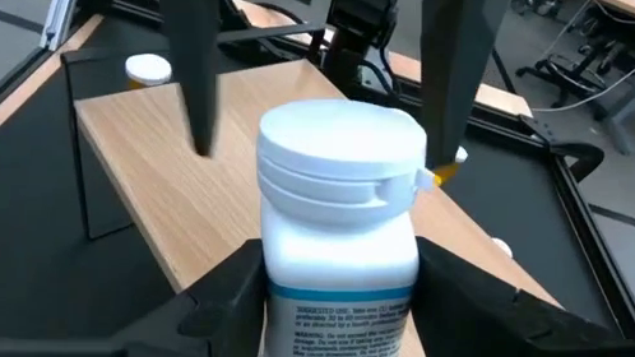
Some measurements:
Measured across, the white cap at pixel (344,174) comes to 36 mm.
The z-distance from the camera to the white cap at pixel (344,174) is 83 mm.
